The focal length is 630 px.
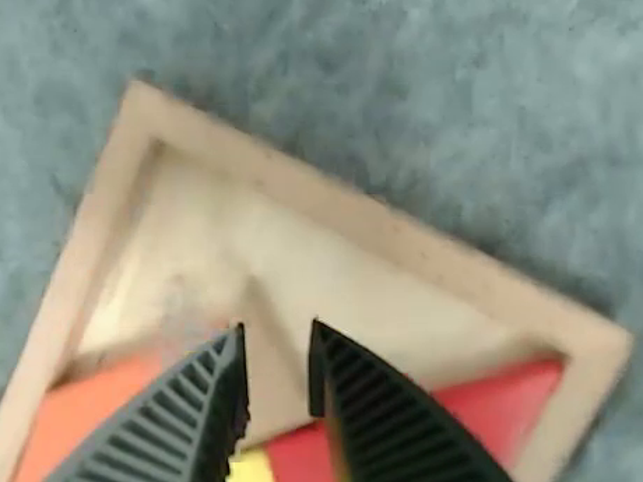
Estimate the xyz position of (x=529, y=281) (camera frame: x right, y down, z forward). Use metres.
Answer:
(0.045, 0.009, 0.141)

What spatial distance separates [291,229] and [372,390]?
5.4 centimetres

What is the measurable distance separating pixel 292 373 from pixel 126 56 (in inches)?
3.35

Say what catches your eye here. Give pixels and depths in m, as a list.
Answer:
- tray (431,241): 0.140 m
- red triangle (501,394): 0.142 m

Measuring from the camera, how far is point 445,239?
0.467ft

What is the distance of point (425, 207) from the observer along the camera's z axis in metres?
0.146

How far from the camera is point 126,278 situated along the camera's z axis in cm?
15.7

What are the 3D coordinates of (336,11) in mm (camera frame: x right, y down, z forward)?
(3, -51, 143)

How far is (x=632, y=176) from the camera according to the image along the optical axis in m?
0.141

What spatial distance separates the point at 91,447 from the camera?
3.58 inches

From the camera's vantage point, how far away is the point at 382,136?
0.145 meters

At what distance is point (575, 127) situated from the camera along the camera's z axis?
14.1cm

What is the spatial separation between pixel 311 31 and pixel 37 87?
2.65 inches

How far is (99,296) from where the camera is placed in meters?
0.158

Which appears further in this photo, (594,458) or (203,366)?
(594,458)

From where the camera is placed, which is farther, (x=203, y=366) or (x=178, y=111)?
(x=178, y=111)
